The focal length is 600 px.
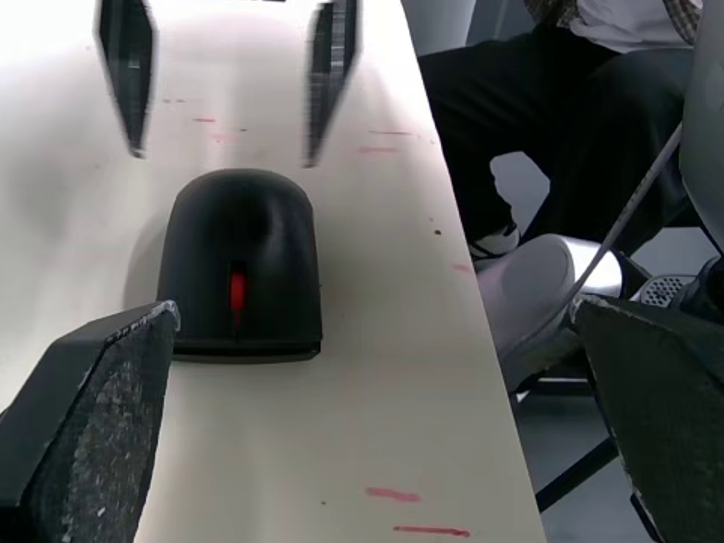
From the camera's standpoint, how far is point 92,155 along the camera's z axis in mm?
293

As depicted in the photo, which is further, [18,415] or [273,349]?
[273,349]

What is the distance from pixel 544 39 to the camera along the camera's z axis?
975mm

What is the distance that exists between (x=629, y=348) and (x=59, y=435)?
0.255ft

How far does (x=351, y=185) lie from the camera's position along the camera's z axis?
0.30m

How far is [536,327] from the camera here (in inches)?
17.90

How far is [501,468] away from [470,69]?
0.88 meters

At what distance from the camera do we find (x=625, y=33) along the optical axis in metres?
0.95

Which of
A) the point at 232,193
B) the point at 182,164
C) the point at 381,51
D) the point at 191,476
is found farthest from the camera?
the point at 381,51

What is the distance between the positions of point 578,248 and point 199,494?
1.193ft

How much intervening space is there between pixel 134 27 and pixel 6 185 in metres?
0.13

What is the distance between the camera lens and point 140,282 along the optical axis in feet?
0.77

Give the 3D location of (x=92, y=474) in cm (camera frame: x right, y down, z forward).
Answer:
(-3.0, 2.3, 6.5)

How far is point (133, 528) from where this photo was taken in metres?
0.08

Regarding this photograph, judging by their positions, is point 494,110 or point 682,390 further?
point 494,110

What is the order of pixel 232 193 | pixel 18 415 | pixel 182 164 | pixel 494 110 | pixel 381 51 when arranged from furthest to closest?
pixel 494 110
pixel 381 51
pixel 182 164
pixel 232 193
pixel 18 415

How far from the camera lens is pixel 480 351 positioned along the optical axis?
22.9 cm

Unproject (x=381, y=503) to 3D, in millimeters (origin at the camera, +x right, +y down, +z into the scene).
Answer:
(6, 70, 179)

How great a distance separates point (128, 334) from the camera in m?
0.08

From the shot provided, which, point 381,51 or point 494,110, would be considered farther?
point 494,110

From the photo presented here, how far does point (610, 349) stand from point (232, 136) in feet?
0.88

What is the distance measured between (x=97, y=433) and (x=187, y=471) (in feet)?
0.40

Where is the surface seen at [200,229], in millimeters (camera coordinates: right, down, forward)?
(-61, -16, 220)
